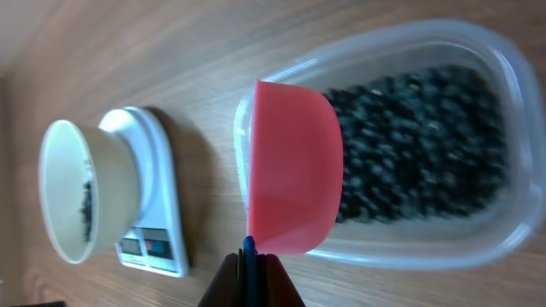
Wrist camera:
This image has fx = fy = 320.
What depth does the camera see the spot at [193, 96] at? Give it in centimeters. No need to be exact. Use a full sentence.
The camera's distance to the spot at [193, 96] comes out to 36 cm.

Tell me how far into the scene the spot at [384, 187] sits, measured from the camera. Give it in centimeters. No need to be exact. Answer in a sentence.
The camera sees the spot at [384, 187] at a depth of 20 cm.

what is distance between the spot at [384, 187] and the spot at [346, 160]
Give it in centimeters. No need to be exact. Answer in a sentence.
The vector from the spot at [384, 187] to the spot at [346, 160] has a length of 3 cm.

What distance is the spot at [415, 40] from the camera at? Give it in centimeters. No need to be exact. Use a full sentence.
The camera's distance to the spot at [415, 40] comes out to 16 cm.

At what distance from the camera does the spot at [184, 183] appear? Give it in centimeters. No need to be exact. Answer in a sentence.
Measured from the camera, the spot at [184, 183] is 38 cm away.

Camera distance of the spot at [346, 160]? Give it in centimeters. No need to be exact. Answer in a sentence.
Along the camera's viewing axis, the spot at [346, 160] is 22 cm out.

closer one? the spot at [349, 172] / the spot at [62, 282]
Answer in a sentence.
Of the spot at [349, 172] and the spot at [62, 282], nearest the camera position is the spot at [349, 172].

